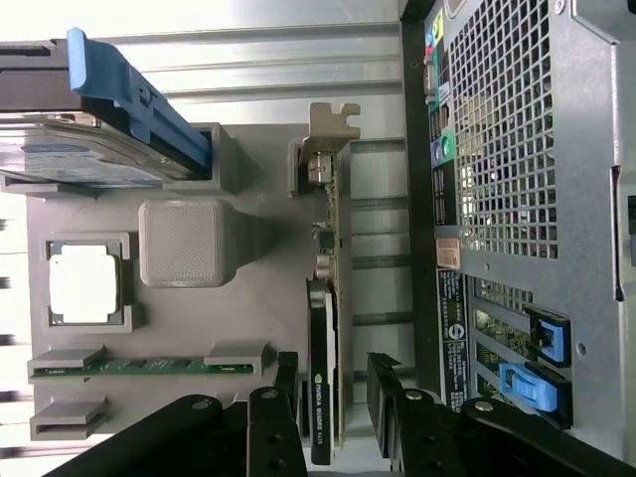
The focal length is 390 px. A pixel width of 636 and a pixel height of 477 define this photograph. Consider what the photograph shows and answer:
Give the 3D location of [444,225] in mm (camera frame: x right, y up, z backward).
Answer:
(77, 11, -236)

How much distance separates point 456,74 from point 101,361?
0.278m

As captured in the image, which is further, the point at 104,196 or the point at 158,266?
the point at 104,196

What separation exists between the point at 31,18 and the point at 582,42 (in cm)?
32.8

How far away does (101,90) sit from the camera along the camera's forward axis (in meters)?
0.109

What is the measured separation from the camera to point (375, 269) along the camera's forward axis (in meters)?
0.273

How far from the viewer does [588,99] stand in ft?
0.358

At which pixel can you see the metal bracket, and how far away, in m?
(323,138), 0.149 m

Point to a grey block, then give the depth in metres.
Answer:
(185, 243), 0.124 metres

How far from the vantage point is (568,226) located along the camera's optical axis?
0.398 feet

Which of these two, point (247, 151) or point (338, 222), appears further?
point (247, 151)

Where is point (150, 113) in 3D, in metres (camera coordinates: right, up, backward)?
(-0.062, 0.048, -0.144)

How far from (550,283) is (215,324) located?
0.675 ft

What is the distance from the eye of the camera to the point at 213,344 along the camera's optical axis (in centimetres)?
26.8

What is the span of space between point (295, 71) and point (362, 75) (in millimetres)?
46

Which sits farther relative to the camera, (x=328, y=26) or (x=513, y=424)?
(x=328, y=26)

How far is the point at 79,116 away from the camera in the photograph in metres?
0.116

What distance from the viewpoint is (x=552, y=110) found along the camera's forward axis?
12.6 centimetres

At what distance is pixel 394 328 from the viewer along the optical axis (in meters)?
0.274
